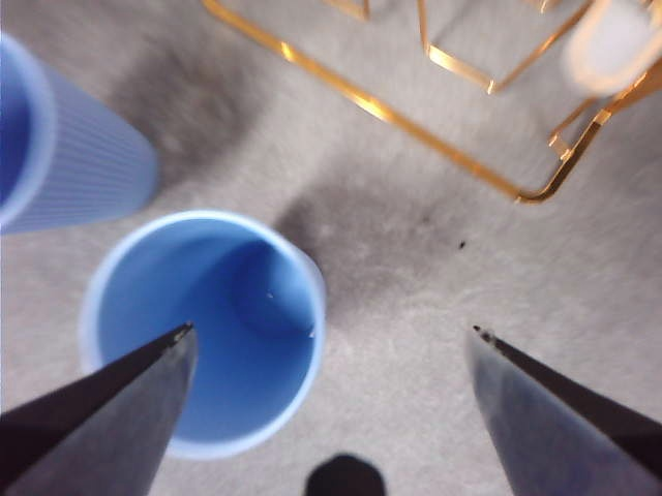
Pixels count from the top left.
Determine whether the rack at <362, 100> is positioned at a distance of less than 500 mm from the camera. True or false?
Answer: true
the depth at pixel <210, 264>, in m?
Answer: 0.233 m
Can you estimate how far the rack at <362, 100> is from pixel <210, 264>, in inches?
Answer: 4.9 in
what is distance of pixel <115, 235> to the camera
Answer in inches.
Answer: 11.0 in
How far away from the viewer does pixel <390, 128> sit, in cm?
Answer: 26.2 cm
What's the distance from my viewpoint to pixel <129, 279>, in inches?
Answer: 7.0 in
